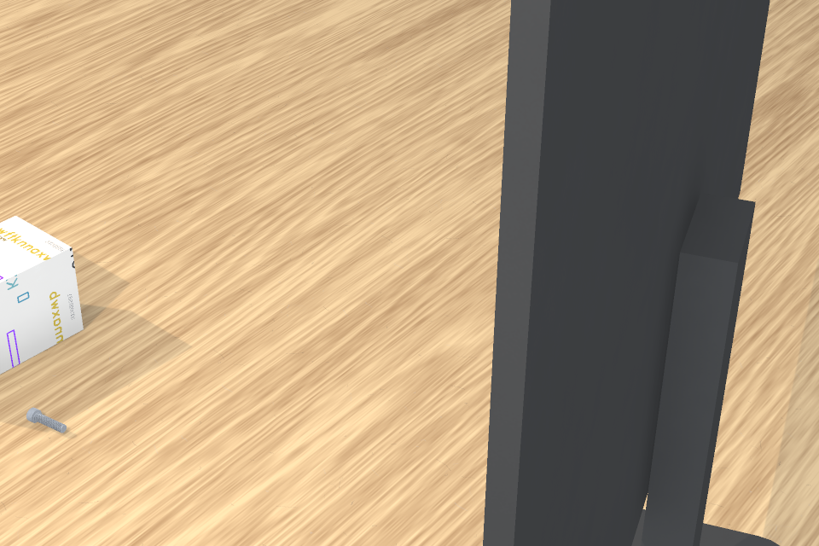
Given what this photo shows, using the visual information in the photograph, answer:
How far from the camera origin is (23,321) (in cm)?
100.3

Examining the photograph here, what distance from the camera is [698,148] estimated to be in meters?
0.630

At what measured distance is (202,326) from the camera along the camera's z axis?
1057 mm

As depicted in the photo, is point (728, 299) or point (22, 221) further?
point (22, 221)

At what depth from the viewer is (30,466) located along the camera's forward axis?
0.925 m

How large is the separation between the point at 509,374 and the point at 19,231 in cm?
75.8

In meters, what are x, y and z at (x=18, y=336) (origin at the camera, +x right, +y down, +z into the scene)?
(-0.272, 0.044, 1.005)

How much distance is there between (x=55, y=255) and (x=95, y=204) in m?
0.205

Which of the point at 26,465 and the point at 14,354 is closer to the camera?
the point at 26,465

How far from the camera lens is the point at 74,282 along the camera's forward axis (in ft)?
3.368

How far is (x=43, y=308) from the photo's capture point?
3.324ft

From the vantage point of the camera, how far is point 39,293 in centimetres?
100.5

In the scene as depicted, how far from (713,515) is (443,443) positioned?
17.9 cm

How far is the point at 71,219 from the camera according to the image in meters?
1.181

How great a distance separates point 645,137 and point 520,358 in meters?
0.148

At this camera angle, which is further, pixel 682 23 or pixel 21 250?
pixel 21 250

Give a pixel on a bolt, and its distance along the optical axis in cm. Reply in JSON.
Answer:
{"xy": [44, 420], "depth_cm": 95.4}

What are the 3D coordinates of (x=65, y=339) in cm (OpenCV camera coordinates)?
(-24.8, 4.8, 104.0)
